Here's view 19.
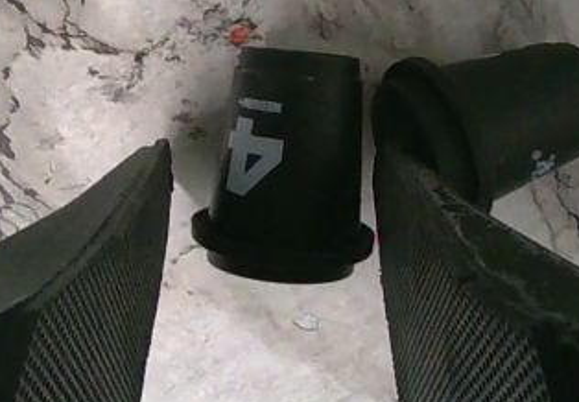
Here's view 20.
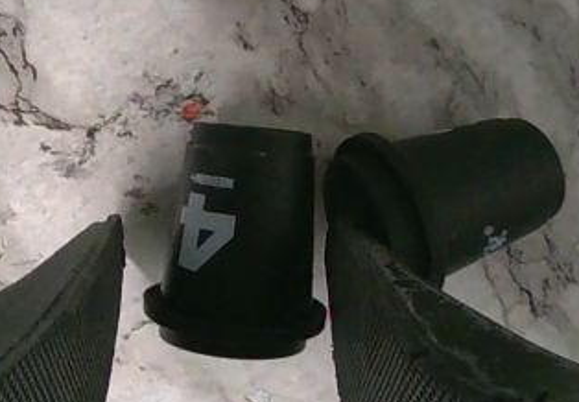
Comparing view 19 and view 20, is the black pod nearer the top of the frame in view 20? no
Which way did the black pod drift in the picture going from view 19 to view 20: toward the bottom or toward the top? toward the bottom
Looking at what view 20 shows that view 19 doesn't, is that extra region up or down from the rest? up
